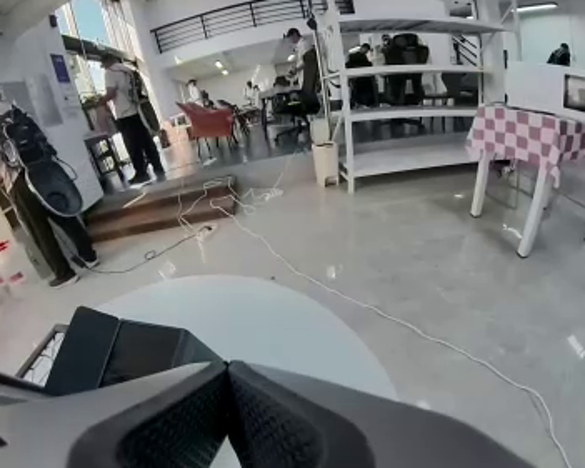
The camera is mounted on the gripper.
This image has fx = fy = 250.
<question>What's the z-distance of pixel (339,288) from the camera? Reply in plain English.</question>
<answer>That's 1.25 m.</answer>
<question>How far away from the viewer does pixel (404,85) sit? Reply in plain English.</question>
<answer>2.49 m or so.</answer>
<question>what is distance of pixel (420,365) to the camera
Reply in plain English.</question>
<answer>Roughly 0.86 m from the viewpoint.</answer>
<question>Find which of pixel (459,197) and pixel (85,327) lies farther from the camera. Reply in plain English.</question>
<answer>Pixel (459,197) is the farther one.</answer>
<question>How distant is pixel (85,327) from pixel (459,197)? Reply in plain English.</question>
<answer>2.41 m</answer>
<question>Is pixel (395,190) in excess of 5 m from the lens?</question>
<answer>No.</answer>
<question>Estimate how far from the lens pixel (325,140) is. Reply in plain English.</question>
<answer>2.36 m, roughly.</answer>
